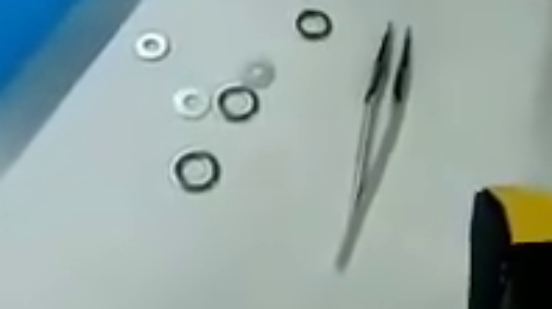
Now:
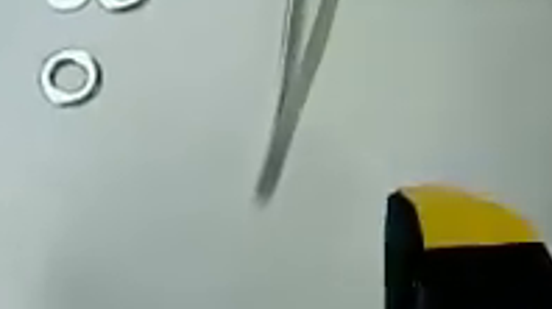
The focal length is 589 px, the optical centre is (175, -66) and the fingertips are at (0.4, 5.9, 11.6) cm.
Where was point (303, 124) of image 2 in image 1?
[371, 214]
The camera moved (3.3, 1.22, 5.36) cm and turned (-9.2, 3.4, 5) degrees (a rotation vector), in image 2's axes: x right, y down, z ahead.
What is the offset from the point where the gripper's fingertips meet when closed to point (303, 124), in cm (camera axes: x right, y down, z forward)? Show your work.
Same point in image 1: (371, 214)
Lens distortion: too large to triangulate
Depth by eye ≈ 16.4 cm
Right of the camera ≈ 3.7 cm
Down from the camera ≈ 5.6 cm
Offset = (right, down, depth) − fingertips = (3.7, 5.6, 16.4) − (0.4, 5.9, 11.6) = (3.3, -0.3, 4.8) cm
Between the fingers? no
